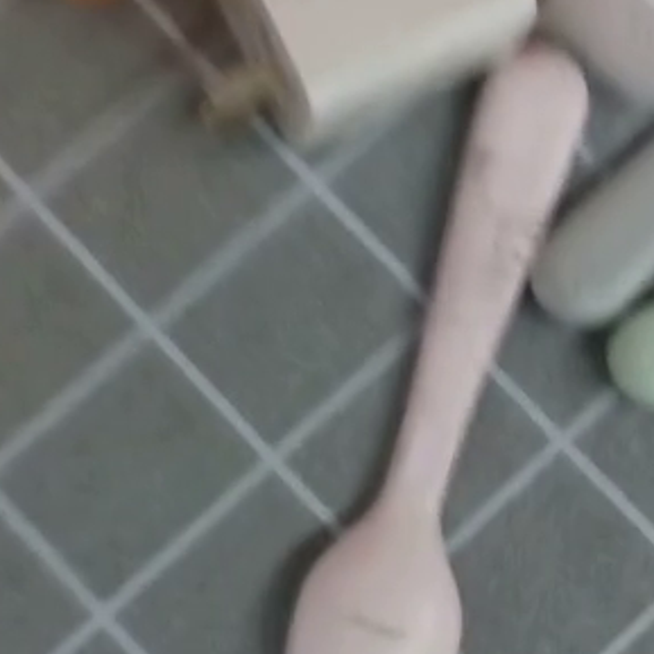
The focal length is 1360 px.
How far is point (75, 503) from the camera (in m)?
0.294
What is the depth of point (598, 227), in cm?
30.2
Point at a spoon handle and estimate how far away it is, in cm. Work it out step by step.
Position in the image: (532, 112)
Endpoints: (414, 499), (551, 49)
Span in the image = √((551 - 414)² + (499 - 49)²) = 470 px
Actual span ≈ 10.3 cm
Distance from the camera = focal length × actual span / span in the image = 1360 × 10.3 / 470 = 29.8 cm
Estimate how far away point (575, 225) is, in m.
0.304
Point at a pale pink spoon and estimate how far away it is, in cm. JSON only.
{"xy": [381, 616], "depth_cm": 28.4}
